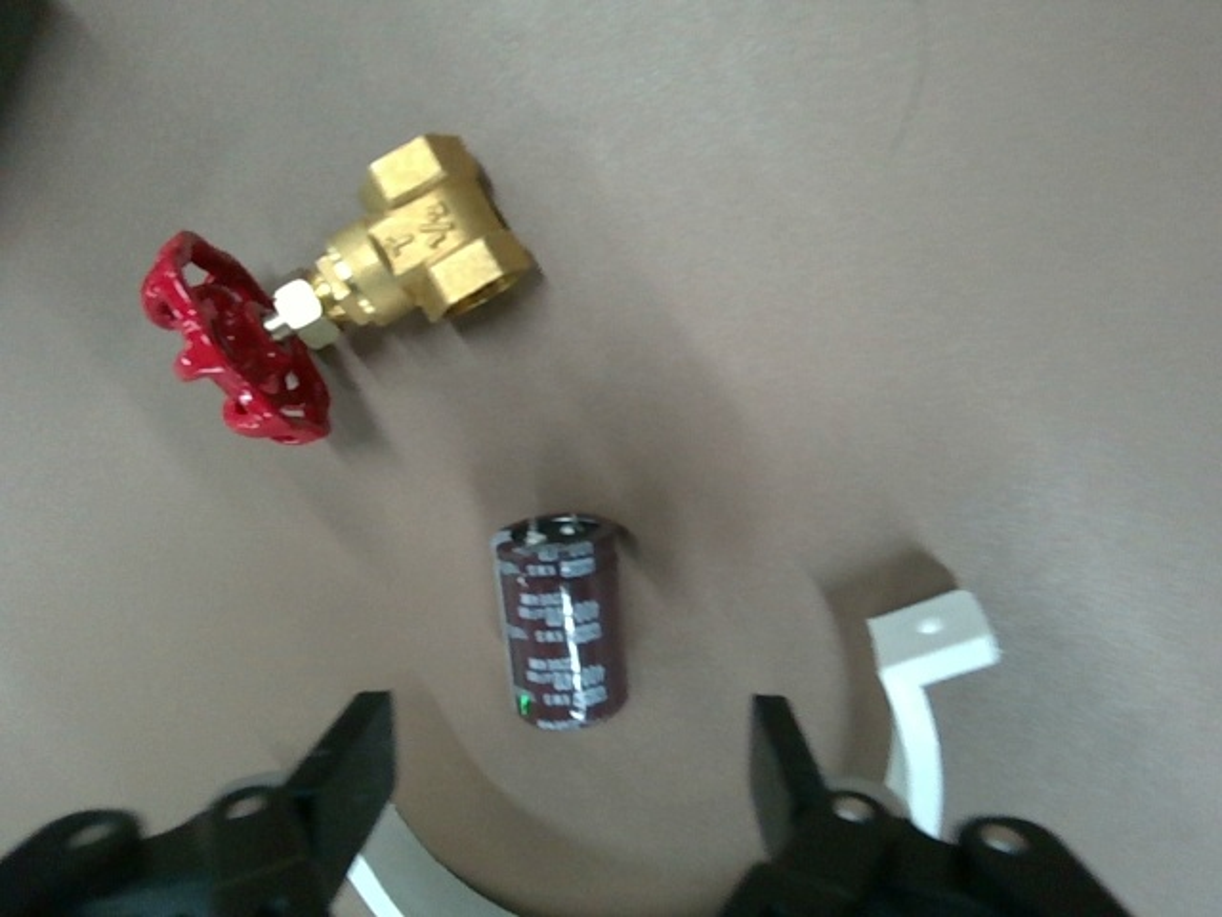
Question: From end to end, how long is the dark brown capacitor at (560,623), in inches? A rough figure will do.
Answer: 2

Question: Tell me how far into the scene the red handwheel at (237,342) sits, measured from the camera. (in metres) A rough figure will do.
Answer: 0.16

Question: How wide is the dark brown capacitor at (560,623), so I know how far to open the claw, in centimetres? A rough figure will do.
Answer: 3

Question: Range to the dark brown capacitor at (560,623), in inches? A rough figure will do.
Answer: 7

